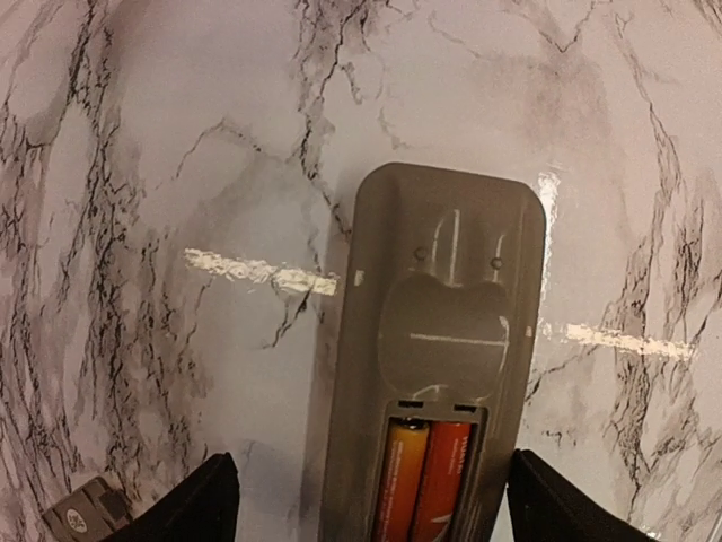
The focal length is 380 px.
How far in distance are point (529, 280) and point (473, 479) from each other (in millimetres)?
51

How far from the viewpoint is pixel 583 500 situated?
0.203 ft

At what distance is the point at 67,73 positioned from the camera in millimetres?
108

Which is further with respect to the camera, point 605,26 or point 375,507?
point 605,26

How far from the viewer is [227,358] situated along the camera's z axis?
0.341 feet

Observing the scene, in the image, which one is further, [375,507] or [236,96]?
[236,96]

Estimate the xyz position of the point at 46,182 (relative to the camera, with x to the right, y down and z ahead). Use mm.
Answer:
(-123, -37, 106)

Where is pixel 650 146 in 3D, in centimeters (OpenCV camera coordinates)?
(10.0, -4.7, 10.4)

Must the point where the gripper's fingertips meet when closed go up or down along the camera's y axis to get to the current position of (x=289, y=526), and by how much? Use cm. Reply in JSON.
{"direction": "down", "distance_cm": 2.6}

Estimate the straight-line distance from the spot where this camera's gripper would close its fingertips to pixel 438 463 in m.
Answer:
0.021

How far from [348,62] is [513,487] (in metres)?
0.133

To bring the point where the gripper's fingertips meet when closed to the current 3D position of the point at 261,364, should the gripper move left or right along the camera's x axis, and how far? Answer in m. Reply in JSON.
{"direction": "left", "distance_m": 0.031}

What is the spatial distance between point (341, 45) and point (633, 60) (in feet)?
0.364

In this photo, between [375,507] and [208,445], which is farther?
[208,445]

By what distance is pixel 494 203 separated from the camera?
8.5 centimetres

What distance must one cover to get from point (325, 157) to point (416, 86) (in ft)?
0.118

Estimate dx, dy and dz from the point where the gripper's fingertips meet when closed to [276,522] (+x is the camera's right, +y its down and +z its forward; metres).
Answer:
(-0.030, 0.025, 0.010)

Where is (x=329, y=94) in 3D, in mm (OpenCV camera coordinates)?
(-11, -56, 106)

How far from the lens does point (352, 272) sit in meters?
0.088

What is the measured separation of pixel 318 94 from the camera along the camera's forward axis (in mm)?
106

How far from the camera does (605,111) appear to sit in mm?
105

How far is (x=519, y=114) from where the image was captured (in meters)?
0.105

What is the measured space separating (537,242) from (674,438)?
10.1 cm

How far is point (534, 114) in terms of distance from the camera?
0.105 metres

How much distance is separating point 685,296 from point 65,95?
247 millimetres
